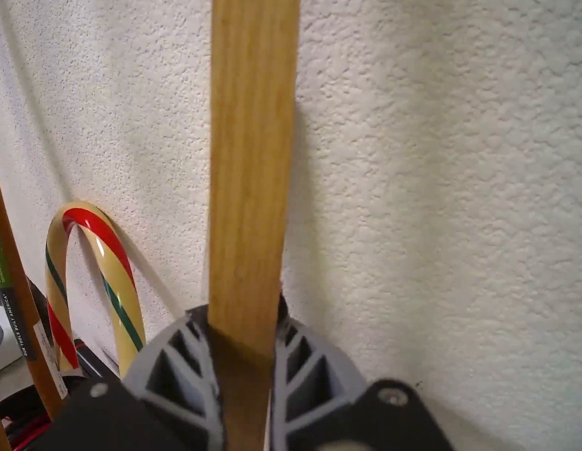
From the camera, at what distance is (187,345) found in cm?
9.8

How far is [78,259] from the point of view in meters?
0.395

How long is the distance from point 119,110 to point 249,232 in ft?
0.577

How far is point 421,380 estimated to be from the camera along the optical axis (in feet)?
0.568

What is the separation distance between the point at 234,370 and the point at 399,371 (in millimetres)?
102

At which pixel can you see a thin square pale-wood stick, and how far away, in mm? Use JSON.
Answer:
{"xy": [253, 95], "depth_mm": 88}

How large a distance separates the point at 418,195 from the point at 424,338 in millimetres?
68

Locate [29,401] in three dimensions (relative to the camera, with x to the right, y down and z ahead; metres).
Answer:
(-0.385, 0.267, 0.450)

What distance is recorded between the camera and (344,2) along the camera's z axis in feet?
0.386

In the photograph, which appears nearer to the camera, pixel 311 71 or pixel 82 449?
pixel 82 449

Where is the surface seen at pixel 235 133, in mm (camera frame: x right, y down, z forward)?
(-14, -24, 91)

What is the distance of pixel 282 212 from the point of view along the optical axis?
9.9 centimetres

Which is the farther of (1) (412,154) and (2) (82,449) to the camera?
(1) (412,154)

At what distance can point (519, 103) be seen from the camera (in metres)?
0.104

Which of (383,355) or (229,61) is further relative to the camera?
(383,355)

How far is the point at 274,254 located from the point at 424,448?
59 mm

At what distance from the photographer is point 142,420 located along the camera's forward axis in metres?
0.065

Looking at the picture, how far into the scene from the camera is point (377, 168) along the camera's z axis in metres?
0.139
